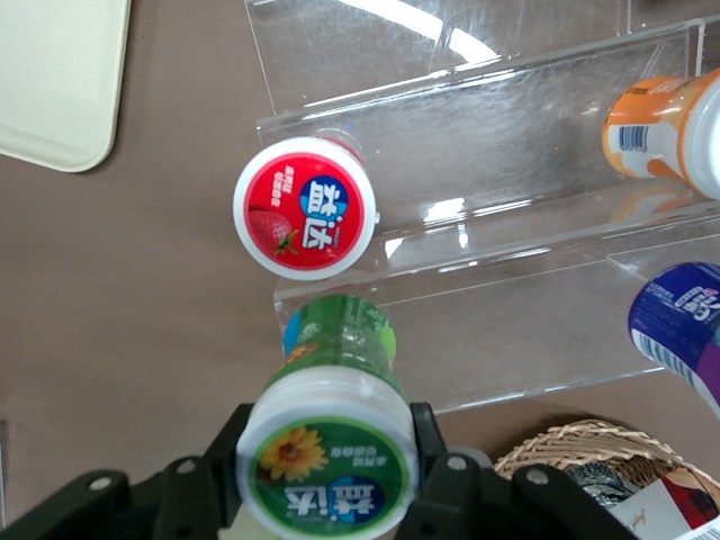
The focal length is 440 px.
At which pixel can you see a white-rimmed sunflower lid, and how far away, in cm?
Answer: (327, 468), 12.1 centimeters
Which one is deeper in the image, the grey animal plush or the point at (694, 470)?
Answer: Grey animal plush not visible
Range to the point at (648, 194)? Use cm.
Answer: 22.0
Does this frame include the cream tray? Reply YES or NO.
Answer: YES
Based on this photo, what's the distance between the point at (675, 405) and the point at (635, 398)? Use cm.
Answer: 3.9
